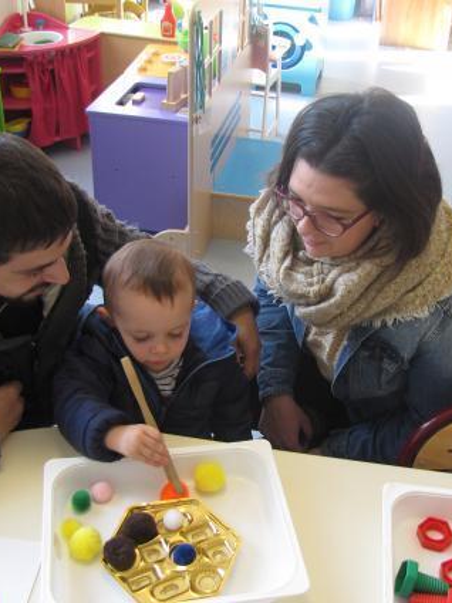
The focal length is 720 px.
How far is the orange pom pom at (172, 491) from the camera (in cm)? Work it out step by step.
Edge pixels: (160, 491), (189, 491)
Actual span: about 3.9 cm
Apparent span = 189 - 160 = 29 px
Depth = focal length * actual span / apparent span = 720 * 3.9 / 29 = 96.8 cm
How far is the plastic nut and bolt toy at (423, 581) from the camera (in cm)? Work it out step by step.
Edge pixels: (394, 585), (449, 585)
Actual span: about 6.4 cm
Apparent span = 449 - 394 = 55 px
Depth = focal length * actual span / apparent span = 720 * 6.4 / 55 = 83.8 cm
